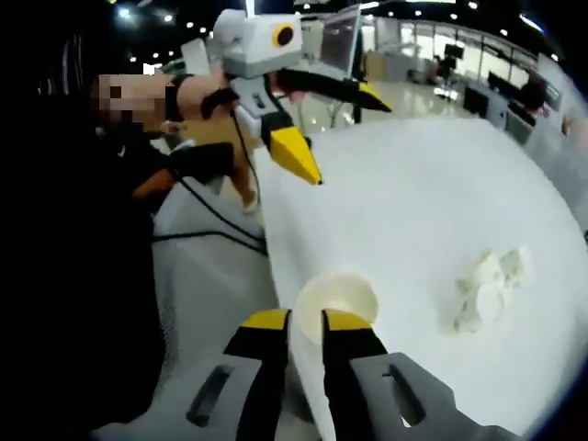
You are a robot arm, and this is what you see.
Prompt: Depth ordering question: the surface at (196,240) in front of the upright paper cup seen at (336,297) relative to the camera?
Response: no

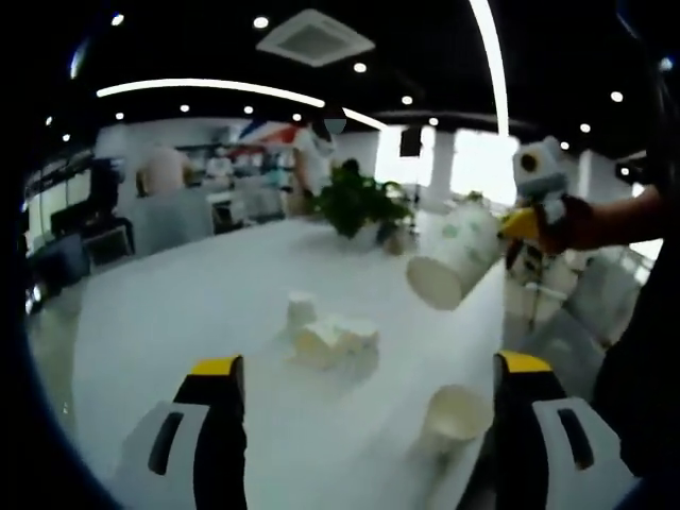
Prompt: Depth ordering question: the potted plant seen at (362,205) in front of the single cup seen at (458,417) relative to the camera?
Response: no

